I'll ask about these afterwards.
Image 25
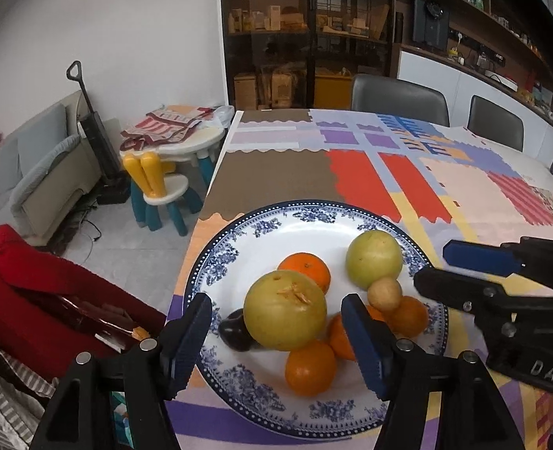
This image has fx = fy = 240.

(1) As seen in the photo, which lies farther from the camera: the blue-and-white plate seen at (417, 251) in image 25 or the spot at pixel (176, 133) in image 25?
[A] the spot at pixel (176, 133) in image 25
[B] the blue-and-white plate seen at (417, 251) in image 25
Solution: A
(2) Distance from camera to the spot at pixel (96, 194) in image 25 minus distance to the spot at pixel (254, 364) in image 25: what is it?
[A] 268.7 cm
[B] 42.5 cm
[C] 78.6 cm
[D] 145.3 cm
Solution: D
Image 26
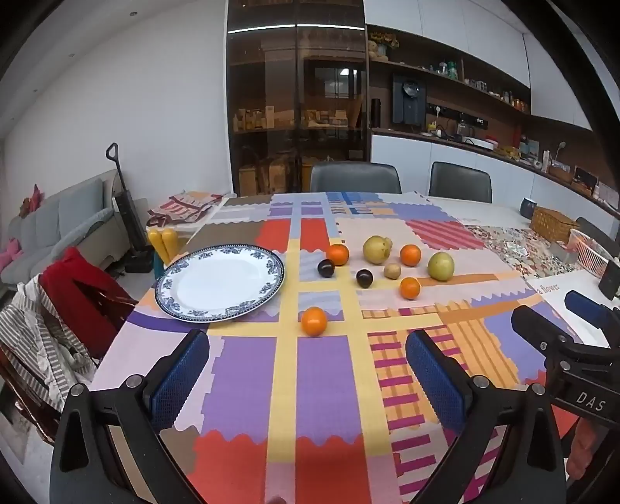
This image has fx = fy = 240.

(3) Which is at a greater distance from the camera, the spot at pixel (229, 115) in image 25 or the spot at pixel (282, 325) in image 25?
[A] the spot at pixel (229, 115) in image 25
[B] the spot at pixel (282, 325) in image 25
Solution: A
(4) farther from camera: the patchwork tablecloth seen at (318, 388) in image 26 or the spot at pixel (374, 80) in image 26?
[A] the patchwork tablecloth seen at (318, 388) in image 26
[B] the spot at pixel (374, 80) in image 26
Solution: B
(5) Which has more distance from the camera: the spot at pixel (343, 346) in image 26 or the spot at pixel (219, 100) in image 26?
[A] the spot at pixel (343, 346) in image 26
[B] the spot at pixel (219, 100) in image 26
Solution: B
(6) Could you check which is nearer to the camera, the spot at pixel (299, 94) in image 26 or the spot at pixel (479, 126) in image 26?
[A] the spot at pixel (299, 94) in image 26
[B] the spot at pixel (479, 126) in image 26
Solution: A
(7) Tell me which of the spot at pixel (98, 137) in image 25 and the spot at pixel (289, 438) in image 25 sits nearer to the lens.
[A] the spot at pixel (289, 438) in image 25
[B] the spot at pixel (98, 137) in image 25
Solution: A
